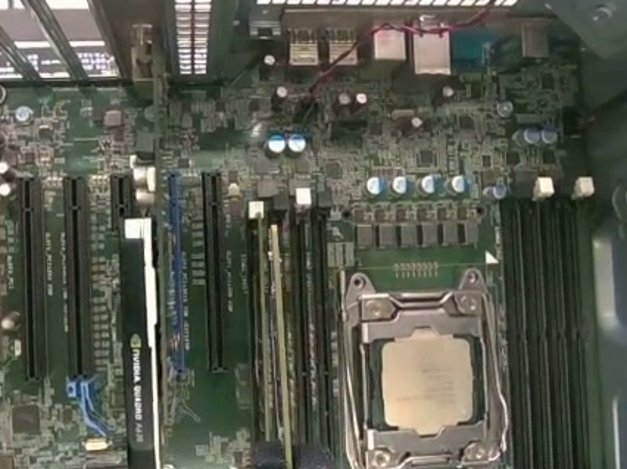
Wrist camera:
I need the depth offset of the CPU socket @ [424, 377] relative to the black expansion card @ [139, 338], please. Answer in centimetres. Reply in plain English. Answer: 8.4 centimetres more distance.
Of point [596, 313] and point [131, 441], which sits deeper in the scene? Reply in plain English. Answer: Point [596, 313] sits farther back.
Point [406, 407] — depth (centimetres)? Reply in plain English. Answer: Roughly 27.2 centimetres from the viewpoint.
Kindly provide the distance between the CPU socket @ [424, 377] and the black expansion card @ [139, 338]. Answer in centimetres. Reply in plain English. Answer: Roughly 14.1 centimetres.
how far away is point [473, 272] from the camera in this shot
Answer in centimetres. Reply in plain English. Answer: Roughly 28.9 centimetres.
